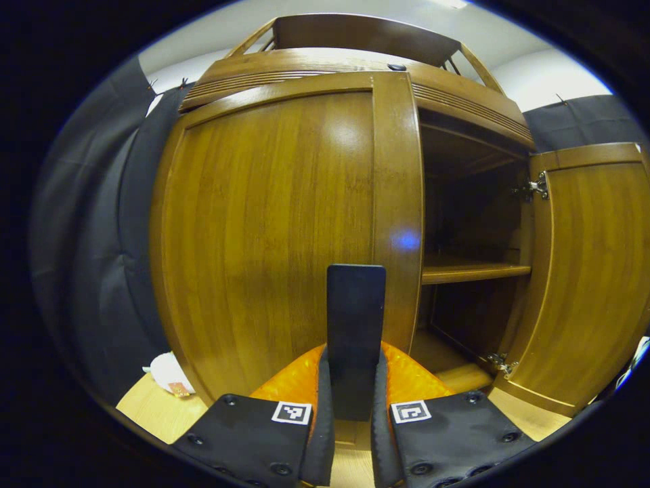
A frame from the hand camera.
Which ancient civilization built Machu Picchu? The Inca
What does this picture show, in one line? A fisheye view from a gripper facing a wooden cabinet with one door open.
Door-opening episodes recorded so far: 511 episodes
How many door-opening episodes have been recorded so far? 511 episodes
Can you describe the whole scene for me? A gripper with black jaw mounts and orange parts is in front of a brown wooden cabinet. The cabinet's right door is open, showing an inner shelf, and the left door is shut. Dark cloth hangs on both sides, and there's a white item on a pale wood surface at the lower left.
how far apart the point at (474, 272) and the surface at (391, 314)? 17.7 centimeters.
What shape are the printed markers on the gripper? Roughly square
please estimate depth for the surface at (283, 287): 16.4 centimeters.
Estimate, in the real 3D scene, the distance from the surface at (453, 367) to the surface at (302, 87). 60.2 centimeters.
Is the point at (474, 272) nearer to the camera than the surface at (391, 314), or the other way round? The surface at (391, 314).
